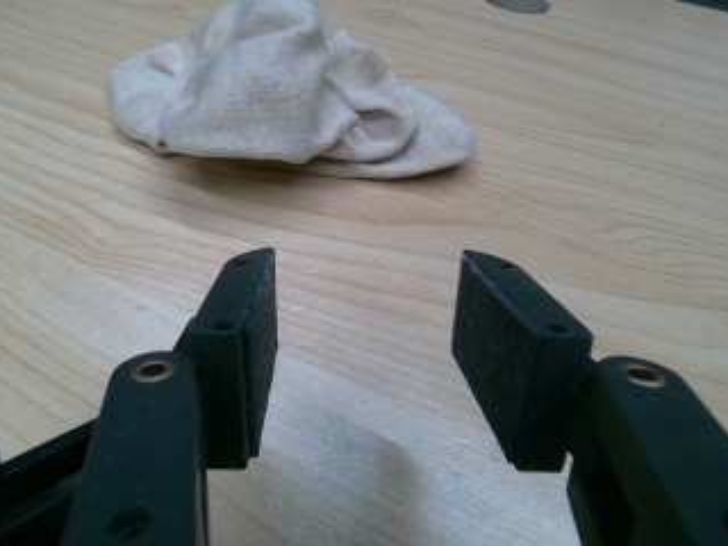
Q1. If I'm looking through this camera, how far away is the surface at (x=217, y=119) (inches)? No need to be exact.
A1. Around 6 in.

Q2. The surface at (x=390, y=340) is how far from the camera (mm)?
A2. Around 143 mm.

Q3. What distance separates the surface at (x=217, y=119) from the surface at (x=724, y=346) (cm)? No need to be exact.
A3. Around 18 cm.

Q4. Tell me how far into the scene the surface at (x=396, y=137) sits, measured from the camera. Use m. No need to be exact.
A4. Around 0.19 m.

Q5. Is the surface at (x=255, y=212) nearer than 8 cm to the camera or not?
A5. Nope.

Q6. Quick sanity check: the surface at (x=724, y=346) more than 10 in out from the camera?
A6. Nope.

